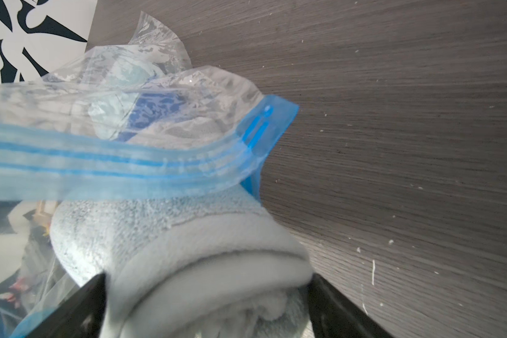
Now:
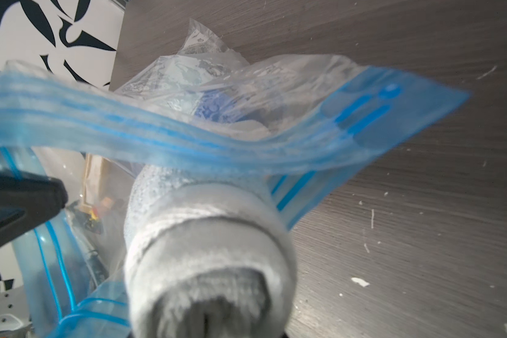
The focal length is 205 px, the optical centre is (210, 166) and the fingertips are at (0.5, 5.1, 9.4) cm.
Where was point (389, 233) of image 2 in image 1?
[395, 294]
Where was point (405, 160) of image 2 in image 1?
[415, 201]
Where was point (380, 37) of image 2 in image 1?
[385, 45]
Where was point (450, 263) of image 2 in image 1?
out of view
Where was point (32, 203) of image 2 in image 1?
out of view
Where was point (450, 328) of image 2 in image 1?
out of view
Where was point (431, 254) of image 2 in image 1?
[451, 330]
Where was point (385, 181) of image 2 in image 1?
[389, 226]
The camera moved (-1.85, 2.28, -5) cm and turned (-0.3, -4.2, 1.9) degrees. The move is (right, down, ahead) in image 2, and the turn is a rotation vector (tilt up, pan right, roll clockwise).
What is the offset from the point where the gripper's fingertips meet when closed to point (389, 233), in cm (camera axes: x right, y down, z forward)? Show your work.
In image 1: (395, 294)
Lens distortion: small
With the camera's turn undone = (395, 294) rotated by (0.3, 4.2, -1.9) degrees = (428, 295)
Parallax in y = 295 - 233 = 62 px
Pixels from centre = 295 - 166 = 129 px
Depth = (focal length * move down - pixels from centre * move ahead) / parallax = (205 * 2.28 - 129 * (-5)) / 62 = (467.4 - (-645)) / 62 = 1112.4 / 62 = 17.9 cm
Right of the camera ~ 15.7 cm
Down from the camera ~ 5.4 cm
From the fingertips = (right, down, depth) - fingertips = (15.7, 5.4, 17.9) - (0.5, 5.1, 9.4) = (15.2, 0.3, 8.5) cm
Between the fingers? no
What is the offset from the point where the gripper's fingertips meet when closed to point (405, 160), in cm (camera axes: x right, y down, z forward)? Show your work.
In image 1: (415, 201)
Lens distortion: small
With the camera's turn undone = (415, 201) rotated by (0.3, 4.2, -1.9) degrees = (448, 195)
Parallax in x = 448 - 405 = 43 px
Pixels from centre = 448 - 210 = 238 px
Depth = (focal length * move right - pixels from centre * move ahead) / parallax = (205 * (-1.85) - 238 * (-5)) / 43 = (-379.25 - (-1190)) / 43 = 810.75 / 43 = 18.9 cm
Right of the camera = (x - centre x) * depth / focal length = (405 - 210) * 18.9 / 205 = 18.0 cm
Down from the camera = (y - centre y) * depth / focal length = (160 - 166) * 18.9 / 205 = -0.6 cm
From the fingertips = (right, down, depth) - fingertips = (18.0, -0.6, 18.9) - (0.5, 5.1, 9.4) = (17.5, -5.7, 9.5) cm
Between the fingers? no
